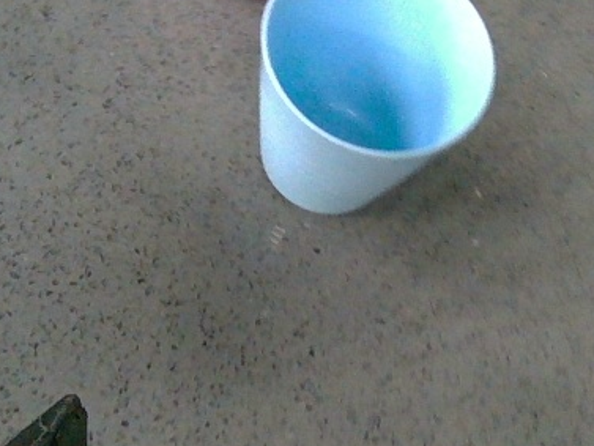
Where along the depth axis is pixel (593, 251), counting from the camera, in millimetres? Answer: The depth is 292 mm.
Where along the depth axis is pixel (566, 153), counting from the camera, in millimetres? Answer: The depth is 308 mm.
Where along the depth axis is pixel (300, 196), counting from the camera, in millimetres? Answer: The depth is 252 mm.
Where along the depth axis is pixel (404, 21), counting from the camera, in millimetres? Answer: The depth is 232 mm.
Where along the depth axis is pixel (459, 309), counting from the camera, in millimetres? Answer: The depth is 268 mm.
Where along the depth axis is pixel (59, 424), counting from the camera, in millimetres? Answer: The depth is 87 mm.
